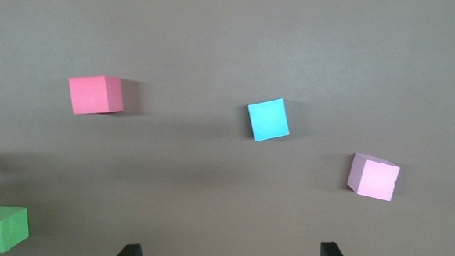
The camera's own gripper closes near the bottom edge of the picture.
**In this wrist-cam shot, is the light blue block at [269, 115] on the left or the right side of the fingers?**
right

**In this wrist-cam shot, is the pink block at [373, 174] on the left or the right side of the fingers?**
right

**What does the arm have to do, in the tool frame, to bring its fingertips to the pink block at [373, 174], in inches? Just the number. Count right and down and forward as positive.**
[8.6, 1.8, 13.4]

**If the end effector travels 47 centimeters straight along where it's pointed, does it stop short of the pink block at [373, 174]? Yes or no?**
no

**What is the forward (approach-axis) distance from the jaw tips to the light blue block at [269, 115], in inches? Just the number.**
13.4

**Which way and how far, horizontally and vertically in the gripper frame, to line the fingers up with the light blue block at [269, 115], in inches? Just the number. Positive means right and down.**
[1.6, -2.1]

